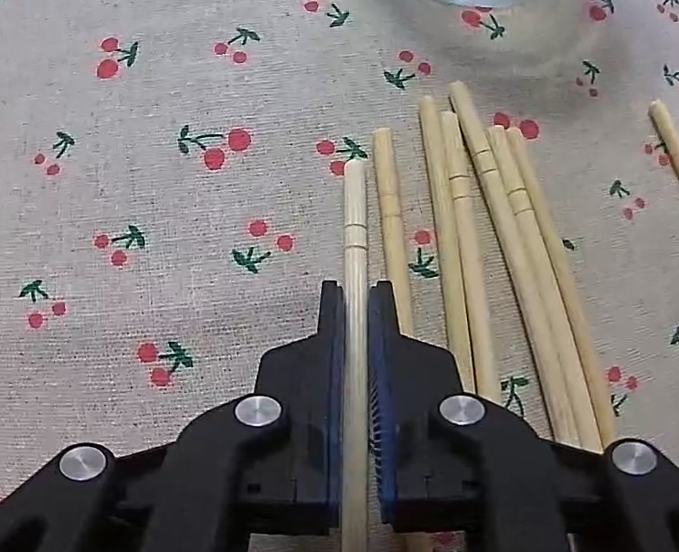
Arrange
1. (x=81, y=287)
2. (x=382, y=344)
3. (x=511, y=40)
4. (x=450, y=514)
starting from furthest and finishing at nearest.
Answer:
(x=511, y=40) → (x=81, y=287) → (x=382, y=344) → (x=450, y=514)

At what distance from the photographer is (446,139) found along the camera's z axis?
0.473 ft

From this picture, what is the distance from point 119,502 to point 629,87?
175 millimetres

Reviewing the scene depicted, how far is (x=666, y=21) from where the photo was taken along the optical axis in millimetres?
164

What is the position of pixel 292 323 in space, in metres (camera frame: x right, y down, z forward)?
(-0.011, 0.011, 0.131)

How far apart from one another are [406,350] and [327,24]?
101 mm

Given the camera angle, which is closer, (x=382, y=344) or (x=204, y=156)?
(x=382, y=344)

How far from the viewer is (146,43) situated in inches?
5.66

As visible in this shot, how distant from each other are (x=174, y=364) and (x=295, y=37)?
0.095 meters

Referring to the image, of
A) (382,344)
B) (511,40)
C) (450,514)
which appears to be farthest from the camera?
(511,40)

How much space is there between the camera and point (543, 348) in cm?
13.1

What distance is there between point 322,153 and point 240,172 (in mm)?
21

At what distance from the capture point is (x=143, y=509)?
2.70 inches

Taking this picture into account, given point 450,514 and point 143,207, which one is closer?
point 450,514

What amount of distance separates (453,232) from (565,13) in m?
0.090

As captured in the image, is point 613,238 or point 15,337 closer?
point 15,337

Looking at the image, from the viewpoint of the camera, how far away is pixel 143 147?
0.137 m

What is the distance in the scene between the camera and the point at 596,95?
0.154 meters

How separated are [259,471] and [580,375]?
0.289 ft

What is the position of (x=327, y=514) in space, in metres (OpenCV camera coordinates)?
(-0.002, 0.032, 0.070)

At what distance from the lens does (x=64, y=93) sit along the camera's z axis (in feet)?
0.452

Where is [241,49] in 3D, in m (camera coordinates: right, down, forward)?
(-0.028, -0.062, 0.147)

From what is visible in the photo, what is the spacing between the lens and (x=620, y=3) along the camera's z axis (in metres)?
0.164
